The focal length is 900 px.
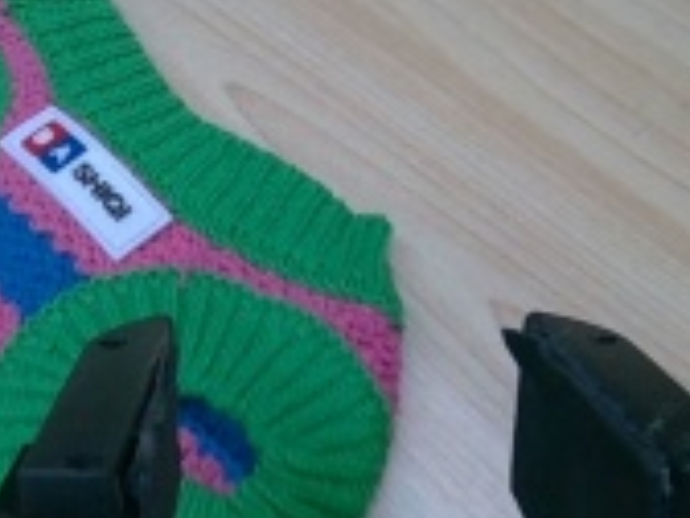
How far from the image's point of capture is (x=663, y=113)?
0.671ft

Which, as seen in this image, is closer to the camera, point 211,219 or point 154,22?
point 211,219

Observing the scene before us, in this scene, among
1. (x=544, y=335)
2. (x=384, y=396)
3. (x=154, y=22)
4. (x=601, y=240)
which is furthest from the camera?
(x=154, y=22)

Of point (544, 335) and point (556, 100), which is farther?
point (556, 100)

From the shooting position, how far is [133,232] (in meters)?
0.17

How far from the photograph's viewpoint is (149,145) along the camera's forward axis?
181 millimetres

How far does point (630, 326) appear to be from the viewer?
0.17 m

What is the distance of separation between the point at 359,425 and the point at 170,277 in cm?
4.4

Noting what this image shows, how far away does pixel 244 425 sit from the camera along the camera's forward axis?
14.9 cm

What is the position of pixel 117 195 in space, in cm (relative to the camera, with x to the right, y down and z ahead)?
(-4.4, -1.2, 17.2)

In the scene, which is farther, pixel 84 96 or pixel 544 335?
pixel 84 96

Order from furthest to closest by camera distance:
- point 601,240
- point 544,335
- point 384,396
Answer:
point 601,240, point 384,396, point 544,335

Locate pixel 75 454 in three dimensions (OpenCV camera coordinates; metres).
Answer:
(-0.022, 0.016, 0.070)

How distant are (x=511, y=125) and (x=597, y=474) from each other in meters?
0.13

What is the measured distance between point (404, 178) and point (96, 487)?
0.430 feet

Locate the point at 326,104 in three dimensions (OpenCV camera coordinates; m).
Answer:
(-0.005, -0.034, 0.200)

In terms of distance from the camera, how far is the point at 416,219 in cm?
18.5

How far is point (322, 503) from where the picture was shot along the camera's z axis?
0.14 m

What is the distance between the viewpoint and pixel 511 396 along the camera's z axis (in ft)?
0.54

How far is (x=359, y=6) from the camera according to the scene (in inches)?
8.54

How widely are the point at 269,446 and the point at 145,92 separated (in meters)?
0.08

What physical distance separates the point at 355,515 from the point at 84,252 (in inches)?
2.74
